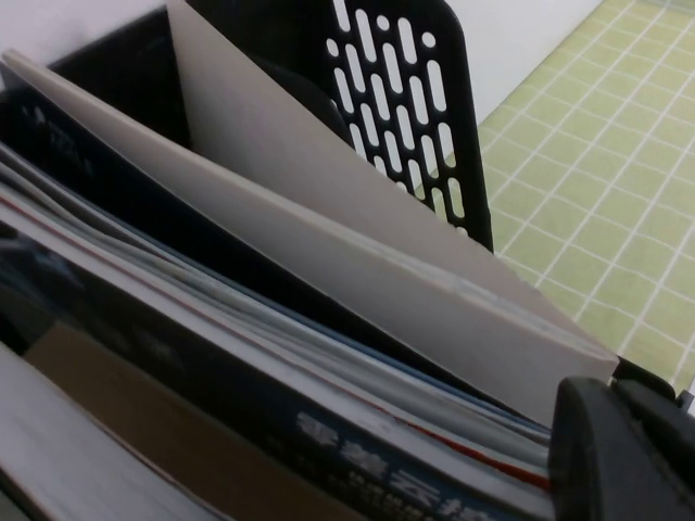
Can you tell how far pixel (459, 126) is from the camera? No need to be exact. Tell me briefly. Roughly 13 inches from the viewpoint.
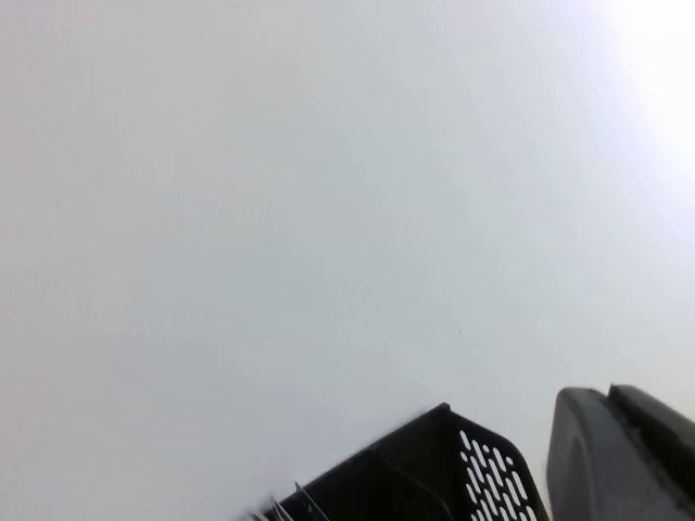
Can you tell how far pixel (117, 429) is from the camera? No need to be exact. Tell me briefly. Roughly 17 inches from the viewpoint.
